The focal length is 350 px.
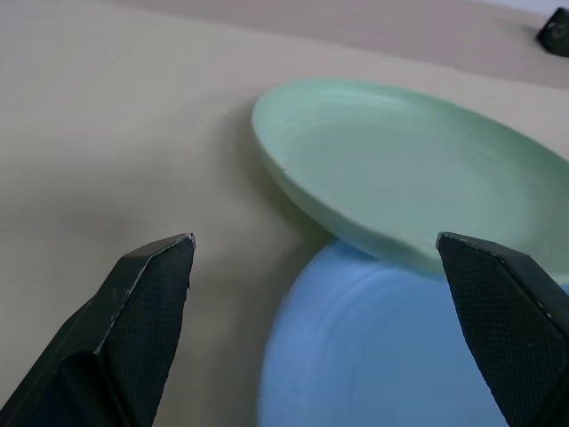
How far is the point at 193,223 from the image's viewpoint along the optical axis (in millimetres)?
170

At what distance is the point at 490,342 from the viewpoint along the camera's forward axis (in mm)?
76

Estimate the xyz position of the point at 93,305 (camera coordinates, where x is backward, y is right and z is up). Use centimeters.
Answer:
(-6.4, -3.5, -1.7)

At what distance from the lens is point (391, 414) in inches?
5.19

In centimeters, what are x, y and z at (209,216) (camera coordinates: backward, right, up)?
(-17.5, -3.7, -0.1)

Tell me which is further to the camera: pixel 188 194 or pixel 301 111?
pixel 301 111

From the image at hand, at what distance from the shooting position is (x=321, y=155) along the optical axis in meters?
0.224

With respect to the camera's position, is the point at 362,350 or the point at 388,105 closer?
the point at 362,350

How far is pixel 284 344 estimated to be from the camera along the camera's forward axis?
13.0 cm

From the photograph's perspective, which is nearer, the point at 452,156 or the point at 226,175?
the point at 226,175

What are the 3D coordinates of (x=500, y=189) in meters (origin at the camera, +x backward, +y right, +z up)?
(-0.236, 0.147, 0.017)

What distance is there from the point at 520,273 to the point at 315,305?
0.090 m

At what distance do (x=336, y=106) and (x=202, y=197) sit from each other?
13.6 cm

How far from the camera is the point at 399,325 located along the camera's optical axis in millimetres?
156

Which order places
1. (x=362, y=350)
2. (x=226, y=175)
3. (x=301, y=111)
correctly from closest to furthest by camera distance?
1. (x=362, y=350)
2. (x=226, y=175)
3. (x=301, y=111)

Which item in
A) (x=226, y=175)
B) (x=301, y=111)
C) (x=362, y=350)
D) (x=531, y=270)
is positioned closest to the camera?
(x=531, y=270)

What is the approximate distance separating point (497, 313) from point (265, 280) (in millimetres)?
103

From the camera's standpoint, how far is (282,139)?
0.221 metres

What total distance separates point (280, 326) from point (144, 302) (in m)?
0.071

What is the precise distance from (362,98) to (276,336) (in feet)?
0.687

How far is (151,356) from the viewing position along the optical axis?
0.071 meters

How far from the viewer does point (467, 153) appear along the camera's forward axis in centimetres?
26.2

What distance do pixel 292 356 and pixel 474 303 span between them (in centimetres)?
7.0
